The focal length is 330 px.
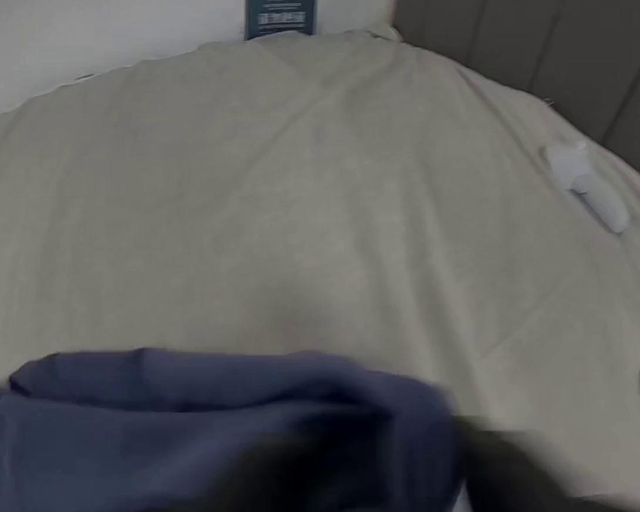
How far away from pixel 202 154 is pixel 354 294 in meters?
0.17

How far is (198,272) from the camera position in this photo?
0.19 meters

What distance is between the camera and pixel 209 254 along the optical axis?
0.19m

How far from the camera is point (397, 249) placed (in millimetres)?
196

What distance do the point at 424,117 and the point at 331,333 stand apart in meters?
0.23

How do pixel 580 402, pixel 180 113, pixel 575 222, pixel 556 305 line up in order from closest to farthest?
pixel 580 402 < pixel 556 305 < pixel 575 222 < pixel 180 113

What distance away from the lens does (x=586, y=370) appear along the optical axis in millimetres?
147

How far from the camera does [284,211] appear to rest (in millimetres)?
213

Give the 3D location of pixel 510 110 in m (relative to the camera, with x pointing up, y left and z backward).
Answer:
(0.171, -0.210, -0.317)

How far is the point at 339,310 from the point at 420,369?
5.1 centimetres

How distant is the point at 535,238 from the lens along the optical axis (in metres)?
0.21

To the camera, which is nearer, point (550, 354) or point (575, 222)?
point (550, 354)

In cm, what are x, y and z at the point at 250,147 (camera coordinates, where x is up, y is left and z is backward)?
(8.6, 5.7, -25.5)

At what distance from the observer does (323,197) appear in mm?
221

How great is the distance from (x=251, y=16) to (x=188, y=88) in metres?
0.52

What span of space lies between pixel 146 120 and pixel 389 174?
0.24 metres

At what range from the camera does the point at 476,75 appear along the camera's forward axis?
0.37 meters

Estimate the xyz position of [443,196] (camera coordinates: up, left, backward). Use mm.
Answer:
(43, -87, -224)

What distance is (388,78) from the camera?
0.34 m

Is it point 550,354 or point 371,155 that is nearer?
point 550,354

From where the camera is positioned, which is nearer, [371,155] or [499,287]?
[499,287]

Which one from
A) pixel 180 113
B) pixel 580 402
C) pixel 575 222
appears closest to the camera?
pixel 580 402

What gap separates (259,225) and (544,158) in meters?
0.27
